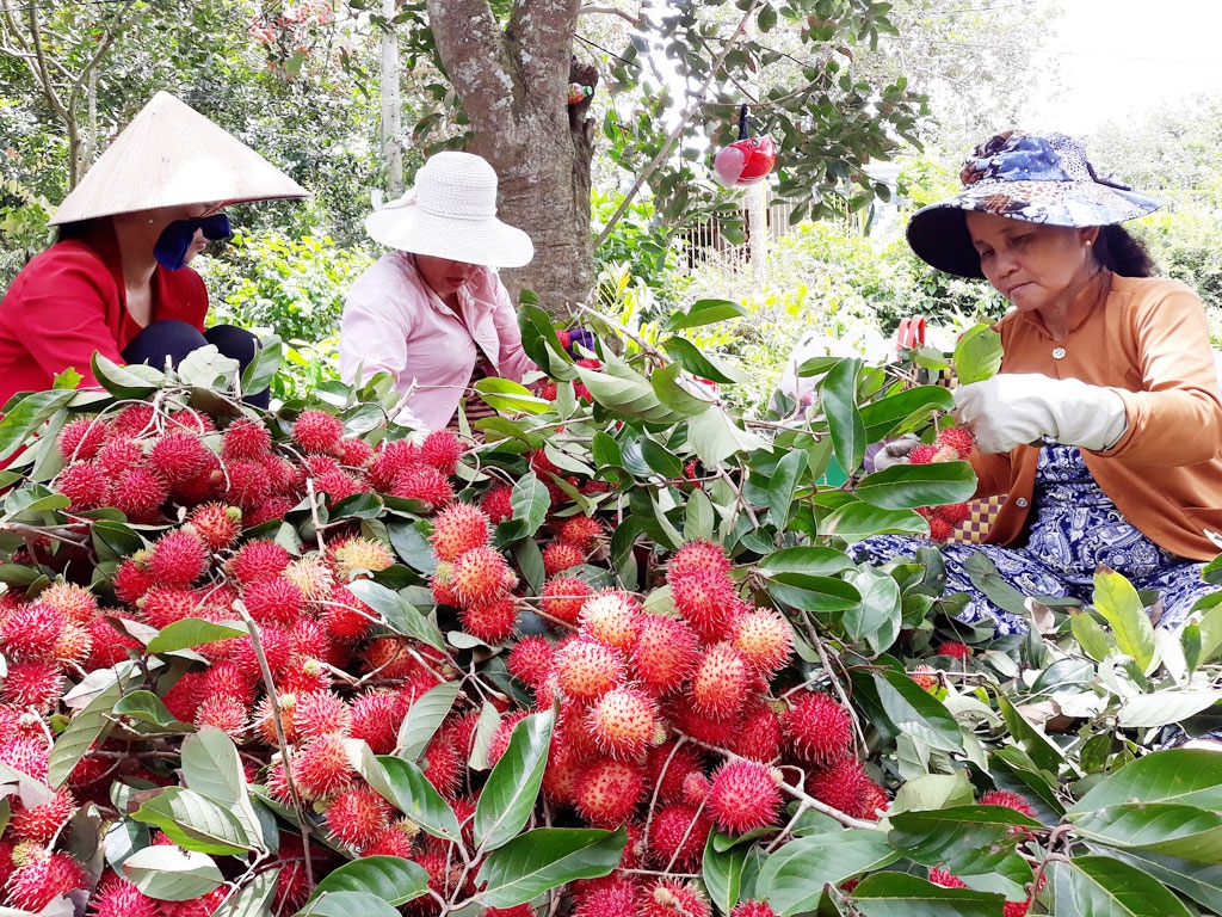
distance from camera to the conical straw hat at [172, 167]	1.9m
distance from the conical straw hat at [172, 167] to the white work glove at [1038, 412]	1.4m
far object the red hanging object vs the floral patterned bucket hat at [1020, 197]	the red hanging object
